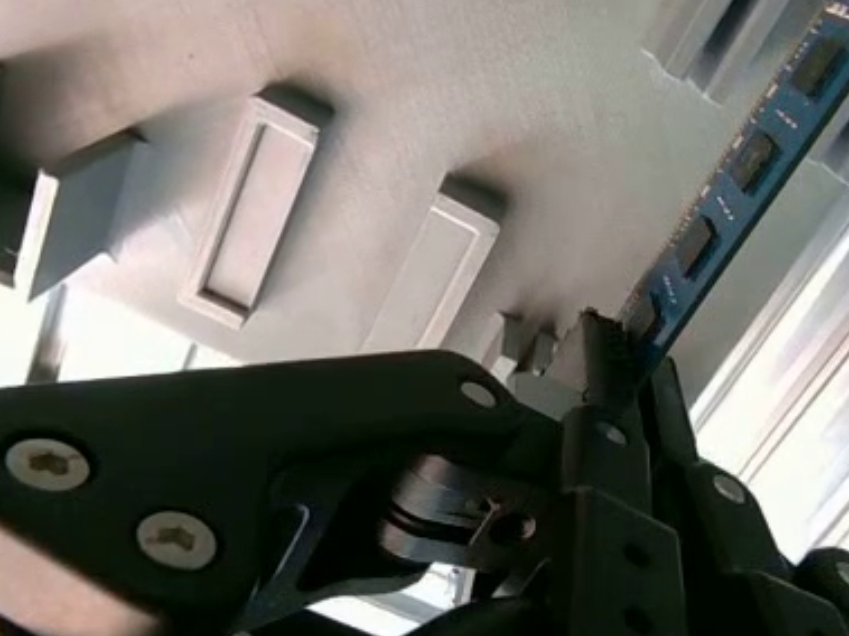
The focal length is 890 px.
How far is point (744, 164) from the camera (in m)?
0.150
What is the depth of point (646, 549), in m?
0.099
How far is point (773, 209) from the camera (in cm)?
22.5
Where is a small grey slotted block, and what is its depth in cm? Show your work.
Position in the image: (276, 139)
Opposite edges: (208, 317), (295, 93)
Size in pixels = √((295 − 208)² + (317 − 93)²) = 240 px
Physical size ≈ 6.1 cm
Depth = focal length × physical size / size in pixels = 890 × 6.1 / 240 = 22.6 cm
